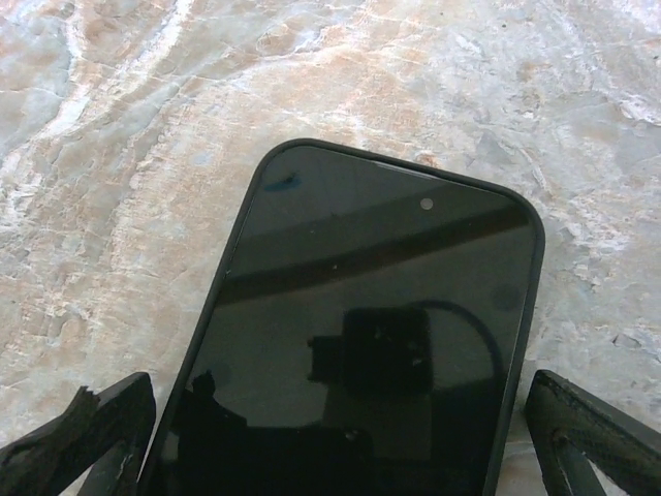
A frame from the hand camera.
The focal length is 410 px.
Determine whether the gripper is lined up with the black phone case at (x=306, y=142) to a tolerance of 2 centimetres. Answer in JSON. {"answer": false}
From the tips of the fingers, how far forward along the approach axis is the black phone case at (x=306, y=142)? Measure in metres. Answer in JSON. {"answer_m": 0.047}
